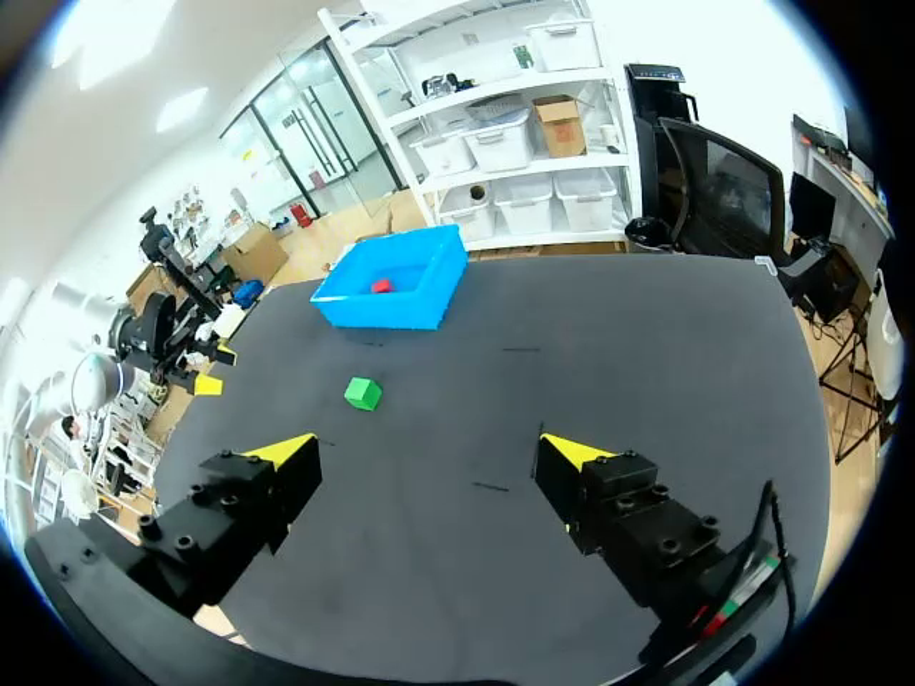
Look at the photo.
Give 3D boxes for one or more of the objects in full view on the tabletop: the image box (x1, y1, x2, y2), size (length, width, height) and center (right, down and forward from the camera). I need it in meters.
1. green cube: [345, 377, 382, 412], [0.037, 0.033, 0.026], [-0.114, 0.068, 0.361] m

